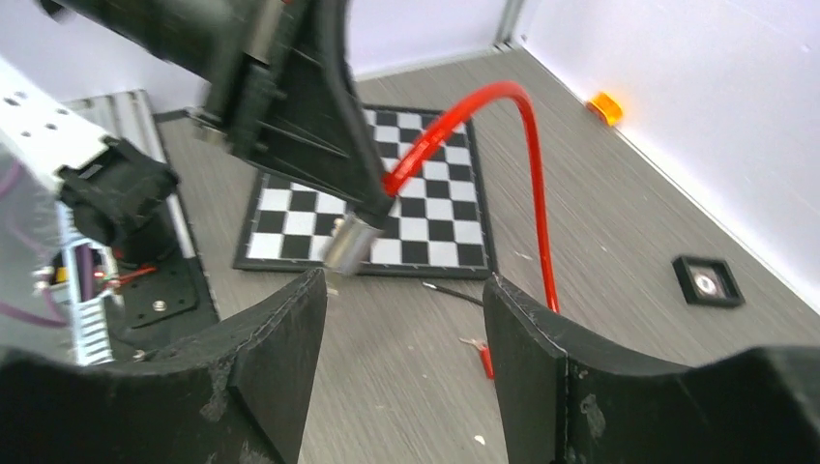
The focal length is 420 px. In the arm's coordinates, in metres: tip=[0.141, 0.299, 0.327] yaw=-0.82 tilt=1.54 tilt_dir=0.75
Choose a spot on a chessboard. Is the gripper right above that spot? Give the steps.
Chessboard: pixel (434, 244)
Where the gripper would land: (370, 452)
Gap right in the image ~ 0.064 m
Gap up in the image ~ 0.234 m
Image right, in the arm's axes = (cos(yaw), sin(yaw)) = (cos(-0.82), sin(-0.82)) = (0.682, -0.731)
Image up, in the arm's axes = (-sin(yaw), cos(yaw)) = (0.731, 0.682)
Move = gap right * image right + gap up * image up = 0.064 * (0.682, -0.731) + 0.234 * (0.731, 0.682) = (0.215, 0.113) m
New position = tip + move = (0.141, 0.299) + (0.215, 0.113) = (0.356, 0.412) m
Length of the move = sqrt(0.215**2 + 0.113**2) = 0.243 m
Lined up (within 0.02 m)? 0.243 >= 0.02, so no
